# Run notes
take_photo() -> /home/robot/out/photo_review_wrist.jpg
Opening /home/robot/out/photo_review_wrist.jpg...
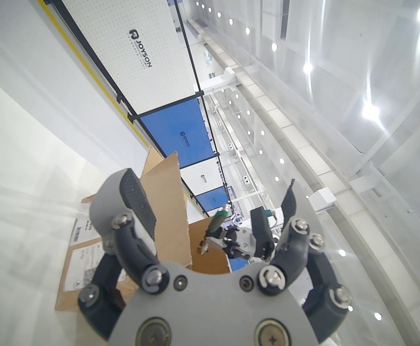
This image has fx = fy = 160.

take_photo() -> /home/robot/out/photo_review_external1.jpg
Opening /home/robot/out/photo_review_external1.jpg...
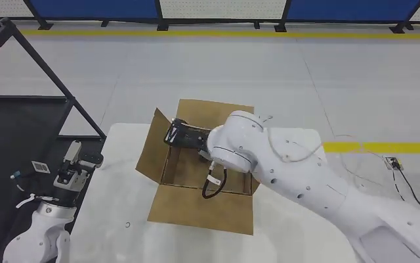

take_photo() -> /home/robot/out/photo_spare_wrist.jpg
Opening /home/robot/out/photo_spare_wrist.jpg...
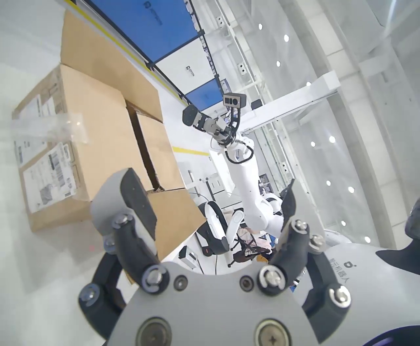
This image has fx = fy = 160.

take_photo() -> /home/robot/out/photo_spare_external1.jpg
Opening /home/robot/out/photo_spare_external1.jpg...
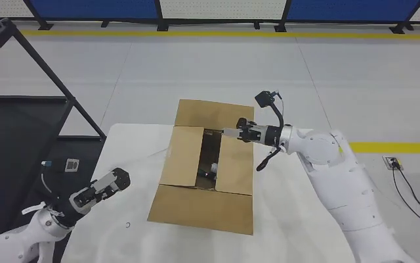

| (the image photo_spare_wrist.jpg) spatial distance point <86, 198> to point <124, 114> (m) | 0.2 |
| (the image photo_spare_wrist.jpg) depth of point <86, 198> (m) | 0.2 |
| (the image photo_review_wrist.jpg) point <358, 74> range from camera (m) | 5.5 |
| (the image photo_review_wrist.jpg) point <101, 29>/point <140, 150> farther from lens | point <140, 150> |
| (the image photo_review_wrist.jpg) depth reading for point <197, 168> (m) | 3.8 |
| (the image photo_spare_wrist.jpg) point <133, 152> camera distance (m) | 0.3 |
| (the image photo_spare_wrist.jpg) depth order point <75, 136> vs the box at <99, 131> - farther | box at <99, 131> |
